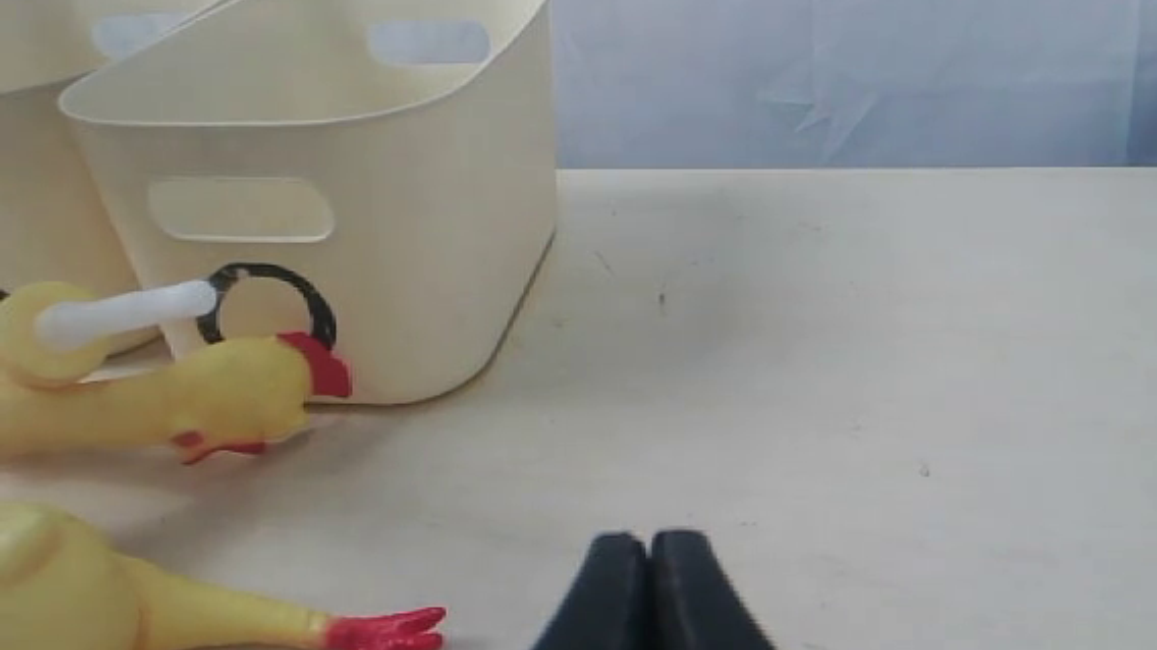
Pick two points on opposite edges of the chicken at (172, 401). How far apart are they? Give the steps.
Actual size: about 4.0 cm
Opposite edges: (167, 367), (182, 460)
Size in the image = sqrt((182 - 167)^2 + (460 - 367)^2) = 94 px
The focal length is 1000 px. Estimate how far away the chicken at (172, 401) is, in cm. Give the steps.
Distance from the camera = focal length * actual size / size in the image = 1000 * 4.0 / 94 = 42.6 cm
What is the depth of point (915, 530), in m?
0.38
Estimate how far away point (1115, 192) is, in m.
0.61
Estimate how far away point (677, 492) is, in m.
0.41
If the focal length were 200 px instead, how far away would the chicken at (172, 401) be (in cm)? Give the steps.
Distance from the camera = focal length * actual size / size in the image = 200 * 4.0 / 94 = 8.5 cm
